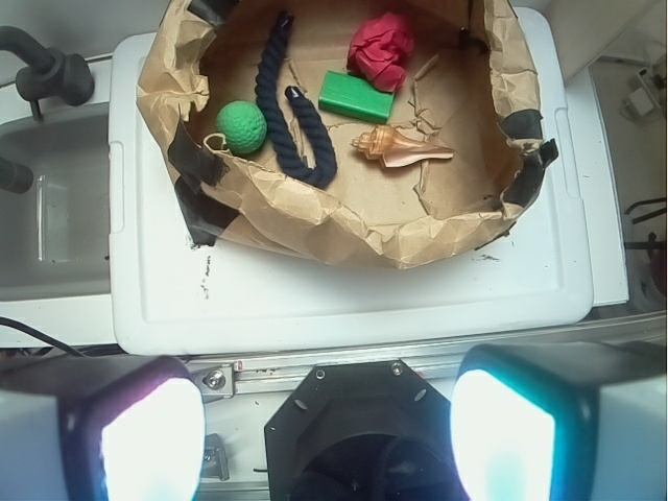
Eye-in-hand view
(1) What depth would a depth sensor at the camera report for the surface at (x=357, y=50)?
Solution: About 26.1 cm
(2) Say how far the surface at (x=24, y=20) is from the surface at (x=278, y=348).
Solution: About 37.9 cm
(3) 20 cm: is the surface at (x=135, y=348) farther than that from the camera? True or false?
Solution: True
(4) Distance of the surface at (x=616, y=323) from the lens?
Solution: About 27.8 cm
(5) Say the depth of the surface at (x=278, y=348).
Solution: About 28.2 cm
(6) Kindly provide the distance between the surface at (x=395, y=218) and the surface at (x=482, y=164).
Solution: About 8.8 cm
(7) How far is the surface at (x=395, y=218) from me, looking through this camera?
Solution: About 28.9 cm
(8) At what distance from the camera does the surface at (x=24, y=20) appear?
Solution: About 27.4 cm
